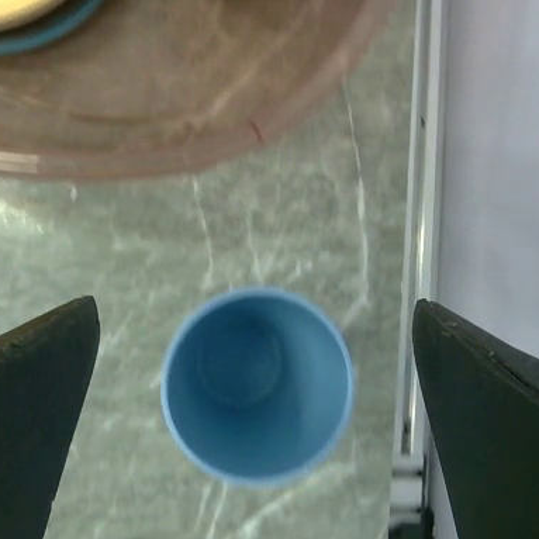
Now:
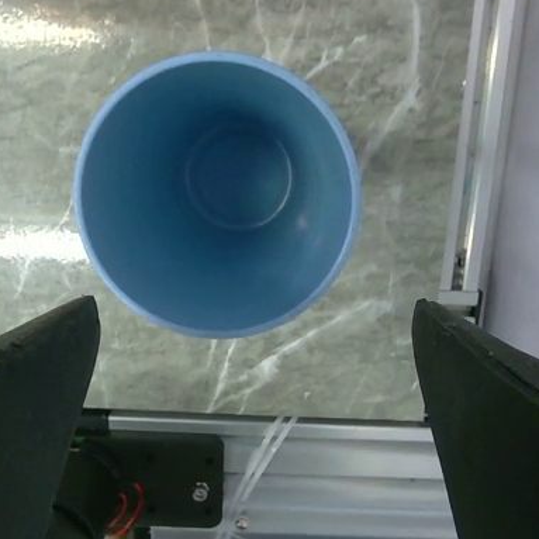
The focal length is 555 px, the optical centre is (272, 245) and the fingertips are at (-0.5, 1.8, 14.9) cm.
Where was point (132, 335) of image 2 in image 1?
[130, 501]
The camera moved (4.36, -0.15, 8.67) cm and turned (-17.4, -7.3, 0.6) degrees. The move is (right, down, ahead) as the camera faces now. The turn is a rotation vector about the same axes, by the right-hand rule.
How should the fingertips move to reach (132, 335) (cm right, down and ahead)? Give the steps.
Match in image 1: (130, 501)
Lens distortion: small
Without the rotation = (130, 501) rotated by (17.4, 7.3, -0.6) degrees = (214, 314)
Parallax in x = 214 − 132 = 82 px
Pixels from centre = 214 − 272 = -58 px
Depth = (focal length × move right − pixels from centre × move ahead) / parallax = (555 × 4.36 − (-58) × 8.67) / 82 = (2419.8 − (-502.86)) / 82 = 2922.66 / 82 = 35.6 cm
Right of the camera = (x − centre x) × depth / focal length = (132 − 272) × 35.6 / 555 = -9.0 cm
Down from the camera = (y − centre y) × depth / focal length = (335 − 245) × 35.6 / 555 = 5.8 cm
Offset = (right, down, depth) − fingertips = (-9.0, 5.8, 35.6) − (-0.5, 1.8, 14.9) = (-8.5, 4.0, 20.7) cm
If I closed now, would that point be between the fingertips? no
